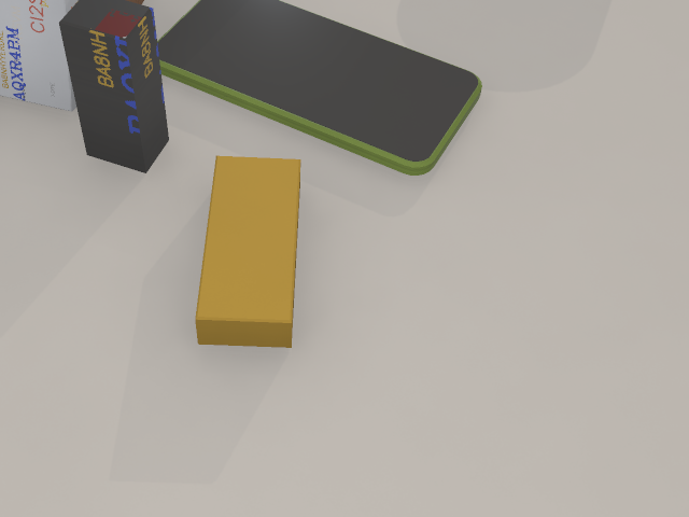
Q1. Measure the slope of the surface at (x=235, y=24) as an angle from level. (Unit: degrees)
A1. about 0°

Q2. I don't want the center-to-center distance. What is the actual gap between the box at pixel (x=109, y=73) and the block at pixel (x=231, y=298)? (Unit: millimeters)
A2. about 30 mm

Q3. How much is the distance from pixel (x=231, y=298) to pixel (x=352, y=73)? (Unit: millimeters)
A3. about 143 mm

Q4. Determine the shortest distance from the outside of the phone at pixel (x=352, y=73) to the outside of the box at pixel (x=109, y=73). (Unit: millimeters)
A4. about 33 mm

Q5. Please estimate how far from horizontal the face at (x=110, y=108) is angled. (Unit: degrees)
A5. about 90°

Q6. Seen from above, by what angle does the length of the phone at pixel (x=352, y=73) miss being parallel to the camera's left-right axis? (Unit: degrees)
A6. about 28°

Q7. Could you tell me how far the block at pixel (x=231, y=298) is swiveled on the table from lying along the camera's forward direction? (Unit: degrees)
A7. about 3°

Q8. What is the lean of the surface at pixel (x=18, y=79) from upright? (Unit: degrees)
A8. about 14°

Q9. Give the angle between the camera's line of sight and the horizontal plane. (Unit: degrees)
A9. about 51°

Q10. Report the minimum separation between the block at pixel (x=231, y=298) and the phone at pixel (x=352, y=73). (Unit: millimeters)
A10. about 28 mm

